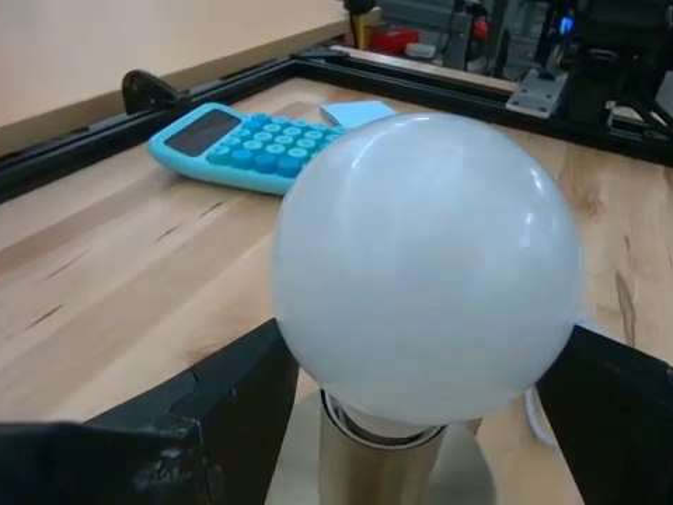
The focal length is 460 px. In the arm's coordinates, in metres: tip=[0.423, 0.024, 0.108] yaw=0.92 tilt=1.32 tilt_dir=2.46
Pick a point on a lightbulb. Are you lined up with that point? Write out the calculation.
Lightbulb: pixel (428, 267)
Spot straight below the gripper: (418, 336)
Offset right in the image ≈ -0.006 m (as if seen from straight overhead; perspective puts the point's pixel right of the landing spot)
Offset up in the image ≈ -0.021 m (as if seen from straight overhead; perspective puts the point's pixel above the landing spot)
Image right, in the arm's axes = (cos(yaw), sin(yaw)) = (cos(0.92), sin(0.92)) = (0.606, 0.796)
Image up, in the arm's axes = (-sin(yaw), cos(yaw)) = (-0.796, 0.606)
Move = offset right × image right + offset up × image up = -0.006 × (0.606, 0.796) + (-0.021) × (-0.796, 0.606) = (0.013, -0.018) m
Target = tip + move = (0.423, 0.024) + (0.013, -0.018) = (0.436, 0.006) m
Length of the move = √(0.013² + (-0.018)²) = 0.022 m
Lined up (within 0.02 m)? 0.022 ≥ 0.02, so no
